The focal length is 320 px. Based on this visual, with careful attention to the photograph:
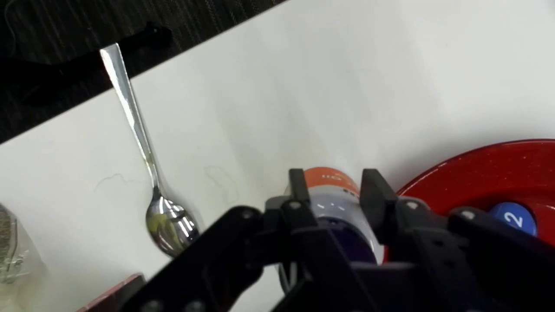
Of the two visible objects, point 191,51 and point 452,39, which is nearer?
point 452,39

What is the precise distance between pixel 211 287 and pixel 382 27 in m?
0.222

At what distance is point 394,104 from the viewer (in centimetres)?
24.3

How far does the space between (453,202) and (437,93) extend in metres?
0.082

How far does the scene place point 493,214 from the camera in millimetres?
226

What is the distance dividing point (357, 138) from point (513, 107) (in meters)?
0.114

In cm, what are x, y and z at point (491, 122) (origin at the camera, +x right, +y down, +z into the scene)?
(15.8, -2.5, 23.7)

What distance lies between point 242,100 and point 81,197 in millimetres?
173

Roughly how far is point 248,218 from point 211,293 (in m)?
0.033

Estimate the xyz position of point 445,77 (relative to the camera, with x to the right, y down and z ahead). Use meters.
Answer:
(0.124, -0.059, 0.236)

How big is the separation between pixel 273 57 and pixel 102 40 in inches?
41.66

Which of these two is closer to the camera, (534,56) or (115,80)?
(534,56)

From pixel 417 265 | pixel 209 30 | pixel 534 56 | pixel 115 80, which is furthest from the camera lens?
pixel 209 30

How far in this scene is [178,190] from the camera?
275mm

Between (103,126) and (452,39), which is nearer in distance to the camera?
(452,39)

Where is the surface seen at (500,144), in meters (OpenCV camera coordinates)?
(0.152, -0.008, 0.219)

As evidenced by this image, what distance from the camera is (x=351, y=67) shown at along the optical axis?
24.4cm

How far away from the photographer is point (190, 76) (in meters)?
0.261

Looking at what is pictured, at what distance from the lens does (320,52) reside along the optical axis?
0.804 ft

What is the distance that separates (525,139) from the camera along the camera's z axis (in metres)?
0.216

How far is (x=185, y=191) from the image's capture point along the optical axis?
275 millimetres

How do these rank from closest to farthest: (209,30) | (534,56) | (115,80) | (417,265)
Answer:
1. (417,265)
2. (534,56)
3. (115,80)
4. (209,30)

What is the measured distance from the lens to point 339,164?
255 millimetres
